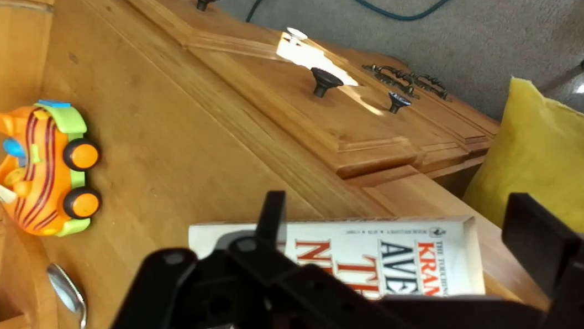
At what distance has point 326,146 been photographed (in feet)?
0.902

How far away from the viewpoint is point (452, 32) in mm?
891

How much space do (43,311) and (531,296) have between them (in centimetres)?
48.1

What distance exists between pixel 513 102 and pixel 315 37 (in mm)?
819

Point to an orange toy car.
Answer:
(44,168)

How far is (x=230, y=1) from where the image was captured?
1.371m

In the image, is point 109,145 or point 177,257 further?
point 109,145

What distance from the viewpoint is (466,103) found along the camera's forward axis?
88.0cm

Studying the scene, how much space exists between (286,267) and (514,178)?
35.4 centimetres

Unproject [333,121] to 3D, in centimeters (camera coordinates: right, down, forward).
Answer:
(3.3, -3.3, 31.0)

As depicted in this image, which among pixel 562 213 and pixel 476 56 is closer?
pixel 562 213

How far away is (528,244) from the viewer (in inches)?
5.36

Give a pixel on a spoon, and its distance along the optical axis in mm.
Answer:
[68, 293], 419 mm

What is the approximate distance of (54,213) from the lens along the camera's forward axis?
36.4cm

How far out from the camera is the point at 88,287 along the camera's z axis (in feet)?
1.370

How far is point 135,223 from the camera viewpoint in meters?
0.349

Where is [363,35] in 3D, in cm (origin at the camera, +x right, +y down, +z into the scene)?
(18.8, -33.5, 104.4)

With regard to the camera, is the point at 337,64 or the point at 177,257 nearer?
the point at 177,257

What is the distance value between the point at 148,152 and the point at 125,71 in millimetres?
71
